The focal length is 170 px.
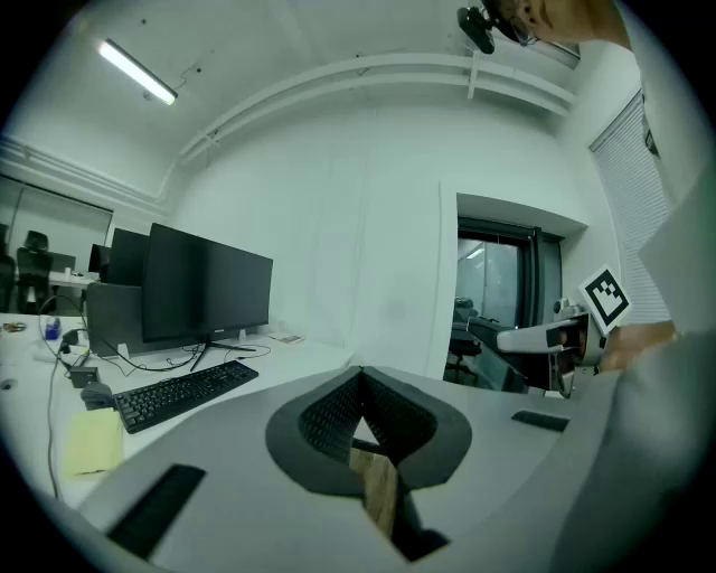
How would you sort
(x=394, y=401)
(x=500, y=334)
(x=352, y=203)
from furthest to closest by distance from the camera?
1. (x=352, y=203)
2. (x=500, y=334)
3. (x=394, y=401)

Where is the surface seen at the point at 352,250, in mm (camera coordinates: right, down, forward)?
(-41, -221, 1030)

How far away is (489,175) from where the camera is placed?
843 millimetres

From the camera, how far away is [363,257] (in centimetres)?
100.9

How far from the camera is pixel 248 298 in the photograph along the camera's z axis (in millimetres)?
715

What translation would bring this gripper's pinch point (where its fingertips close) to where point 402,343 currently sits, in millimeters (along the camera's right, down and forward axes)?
(229, 266, 787)

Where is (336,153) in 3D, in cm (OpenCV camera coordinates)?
(-18.8, -106.4, 115.1)

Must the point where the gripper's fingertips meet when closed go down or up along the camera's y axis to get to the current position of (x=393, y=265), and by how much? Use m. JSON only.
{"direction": "up", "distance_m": 0.169}

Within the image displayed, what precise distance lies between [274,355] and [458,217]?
4.669ft

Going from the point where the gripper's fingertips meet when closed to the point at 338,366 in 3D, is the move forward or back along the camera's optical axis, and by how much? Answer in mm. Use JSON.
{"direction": "forward", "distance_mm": 616}

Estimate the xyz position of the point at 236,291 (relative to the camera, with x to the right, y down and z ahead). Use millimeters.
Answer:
(-534, 25, 640)

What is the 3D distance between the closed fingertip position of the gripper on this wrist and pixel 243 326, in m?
0.805

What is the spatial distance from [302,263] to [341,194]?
557mm

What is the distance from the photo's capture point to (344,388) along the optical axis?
82mm

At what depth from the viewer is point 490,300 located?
108.9 centimetres

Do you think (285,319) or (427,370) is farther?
(285,319)

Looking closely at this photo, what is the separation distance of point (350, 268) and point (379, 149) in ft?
3.083

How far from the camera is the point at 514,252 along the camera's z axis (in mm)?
1053

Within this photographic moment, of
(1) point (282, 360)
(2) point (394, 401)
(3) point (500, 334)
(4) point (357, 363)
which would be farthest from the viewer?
(4) point (357, 363)

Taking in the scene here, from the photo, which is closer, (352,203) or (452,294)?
(452,294)

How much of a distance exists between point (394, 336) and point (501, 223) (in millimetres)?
1133

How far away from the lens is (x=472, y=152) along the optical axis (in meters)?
0.886

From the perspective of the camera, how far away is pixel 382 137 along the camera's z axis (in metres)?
1.069

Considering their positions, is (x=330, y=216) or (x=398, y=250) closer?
(x=398, y=250)

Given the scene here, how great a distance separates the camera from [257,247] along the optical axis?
123.2 centimetres

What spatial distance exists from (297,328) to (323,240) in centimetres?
61.5

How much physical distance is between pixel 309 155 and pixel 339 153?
300 millimetres
